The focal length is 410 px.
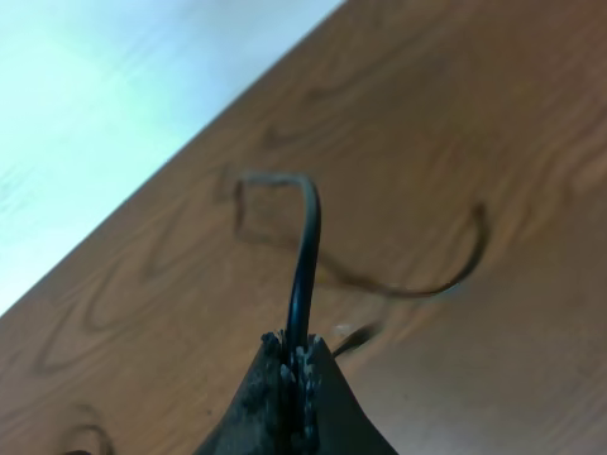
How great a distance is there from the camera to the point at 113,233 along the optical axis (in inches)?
21.12

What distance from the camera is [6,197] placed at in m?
0.428

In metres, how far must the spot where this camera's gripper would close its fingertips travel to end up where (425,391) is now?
0.348

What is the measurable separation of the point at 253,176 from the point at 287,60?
159mm

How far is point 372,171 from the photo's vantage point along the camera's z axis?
460 mm

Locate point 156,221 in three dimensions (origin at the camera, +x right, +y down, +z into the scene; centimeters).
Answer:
(-19.1, -0.7, 52.3)

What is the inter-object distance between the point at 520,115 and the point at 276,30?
289 millimetres

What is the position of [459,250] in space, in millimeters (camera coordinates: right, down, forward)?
(155, 23, 418)

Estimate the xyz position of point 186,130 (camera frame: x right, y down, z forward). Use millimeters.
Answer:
(-150, -124, 518)

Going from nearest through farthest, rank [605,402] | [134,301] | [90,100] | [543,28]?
[605,402], [90,100], [543,28], [134,301]

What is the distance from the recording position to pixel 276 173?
49.1 cm

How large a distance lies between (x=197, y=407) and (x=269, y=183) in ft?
0.879

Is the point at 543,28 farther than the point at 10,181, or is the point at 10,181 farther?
the point at 543,28

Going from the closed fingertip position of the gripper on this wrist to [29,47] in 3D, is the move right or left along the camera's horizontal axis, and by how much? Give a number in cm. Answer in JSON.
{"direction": "left", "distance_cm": 22.8}

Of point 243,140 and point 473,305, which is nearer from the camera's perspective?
point 473,305

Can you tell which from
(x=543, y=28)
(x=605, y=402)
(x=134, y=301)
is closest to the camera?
(x=605, y=402)

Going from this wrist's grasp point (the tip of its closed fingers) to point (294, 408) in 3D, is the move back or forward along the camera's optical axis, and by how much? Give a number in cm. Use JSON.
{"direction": "back", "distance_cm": 1.8}

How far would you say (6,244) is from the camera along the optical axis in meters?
0.475

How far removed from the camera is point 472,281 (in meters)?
0.408

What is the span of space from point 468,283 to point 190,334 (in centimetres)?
30.9

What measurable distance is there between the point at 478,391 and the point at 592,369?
9.6 centimetres

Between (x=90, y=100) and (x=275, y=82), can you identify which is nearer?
(x=90, y=100)

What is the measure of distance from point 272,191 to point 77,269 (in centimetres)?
29.1

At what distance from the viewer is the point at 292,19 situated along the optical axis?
49.1 cm

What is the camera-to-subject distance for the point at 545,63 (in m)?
0.436

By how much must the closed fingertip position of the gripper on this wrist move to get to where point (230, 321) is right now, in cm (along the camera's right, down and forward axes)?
(-7.9, 7.3, 37.1)

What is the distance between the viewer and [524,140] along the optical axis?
42.4cm
